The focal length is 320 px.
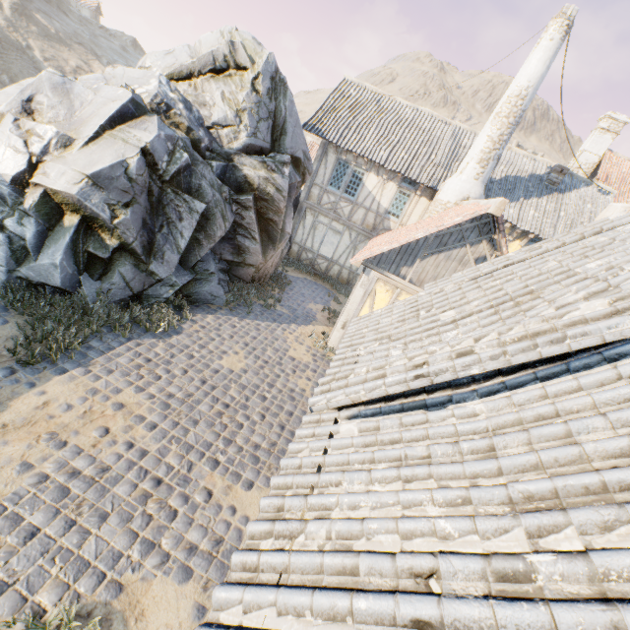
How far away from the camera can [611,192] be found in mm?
14180

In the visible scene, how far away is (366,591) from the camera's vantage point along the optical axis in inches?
56.6

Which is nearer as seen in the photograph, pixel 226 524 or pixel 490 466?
pixel 490 466

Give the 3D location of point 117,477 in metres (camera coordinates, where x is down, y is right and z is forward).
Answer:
(2.42, -2.93, 4.68)

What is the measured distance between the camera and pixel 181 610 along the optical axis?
3.76 m

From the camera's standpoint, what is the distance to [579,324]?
2350 millimetres

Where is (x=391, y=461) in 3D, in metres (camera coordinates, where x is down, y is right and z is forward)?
(1.02, 0.53, 2.19)

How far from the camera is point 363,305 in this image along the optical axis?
952 cm

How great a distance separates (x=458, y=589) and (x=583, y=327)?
1897 mm

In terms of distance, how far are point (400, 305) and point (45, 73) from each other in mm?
10240

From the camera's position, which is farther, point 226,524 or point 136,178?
point 136,178

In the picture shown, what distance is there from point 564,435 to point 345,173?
1446cm

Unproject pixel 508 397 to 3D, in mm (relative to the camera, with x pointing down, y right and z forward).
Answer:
(587, 1382, 2250)

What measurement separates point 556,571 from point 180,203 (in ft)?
31.0

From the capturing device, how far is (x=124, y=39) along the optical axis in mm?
67312

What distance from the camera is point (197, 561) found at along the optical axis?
13.8ft

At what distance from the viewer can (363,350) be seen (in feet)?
13.3

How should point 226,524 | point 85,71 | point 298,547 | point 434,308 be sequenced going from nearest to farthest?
1. point 298,547
2. point 434,308
3. point 226,524
4. point 85,71

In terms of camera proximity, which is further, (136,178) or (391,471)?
(136,178)

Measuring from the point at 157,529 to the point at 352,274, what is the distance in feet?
43.2

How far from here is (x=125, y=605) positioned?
142 inches

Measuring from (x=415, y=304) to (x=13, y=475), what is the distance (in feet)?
19.7

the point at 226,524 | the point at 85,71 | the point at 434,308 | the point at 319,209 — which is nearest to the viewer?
the point at 434,308
